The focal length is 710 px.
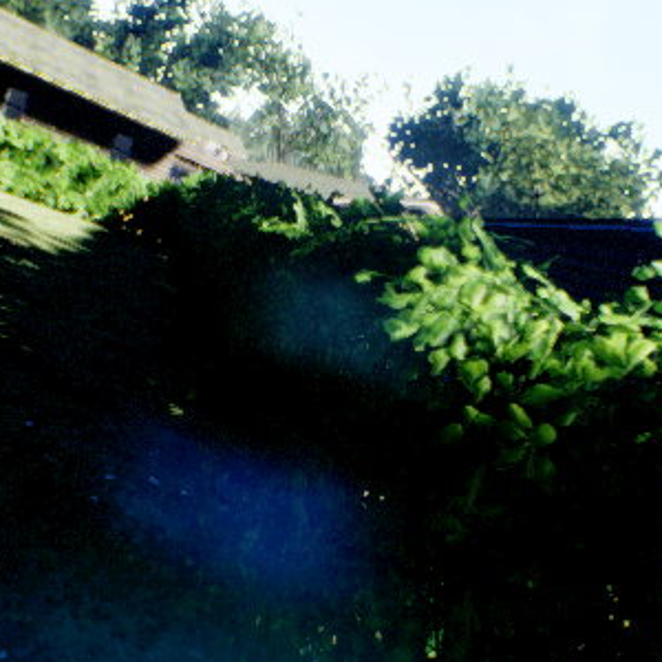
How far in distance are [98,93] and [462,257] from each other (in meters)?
34.0

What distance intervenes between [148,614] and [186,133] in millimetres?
34235

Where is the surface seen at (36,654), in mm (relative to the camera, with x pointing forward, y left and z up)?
(3775, 1677, -1840)

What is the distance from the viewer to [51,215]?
2356 cm

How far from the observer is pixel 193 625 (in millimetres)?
4641

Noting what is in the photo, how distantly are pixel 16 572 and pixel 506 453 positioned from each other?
12.6 feet

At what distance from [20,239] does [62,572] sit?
13808 mm

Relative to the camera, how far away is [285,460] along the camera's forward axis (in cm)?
424

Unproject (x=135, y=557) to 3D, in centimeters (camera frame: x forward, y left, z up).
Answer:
(520, 150, -174)

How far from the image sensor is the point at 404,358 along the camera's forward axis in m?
3.65

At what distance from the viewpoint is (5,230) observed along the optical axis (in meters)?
17.0

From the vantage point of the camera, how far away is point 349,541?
331 cm

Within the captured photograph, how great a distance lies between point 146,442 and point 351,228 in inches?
151

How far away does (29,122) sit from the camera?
109 ft

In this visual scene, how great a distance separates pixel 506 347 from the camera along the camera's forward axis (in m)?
2.18

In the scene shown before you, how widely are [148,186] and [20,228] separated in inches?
333

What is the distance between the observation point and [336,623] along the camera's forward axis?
2676mm

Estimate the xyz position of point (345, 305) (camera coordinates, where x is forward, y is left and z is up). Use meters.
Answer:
(4.01, -0.08, 0.13)
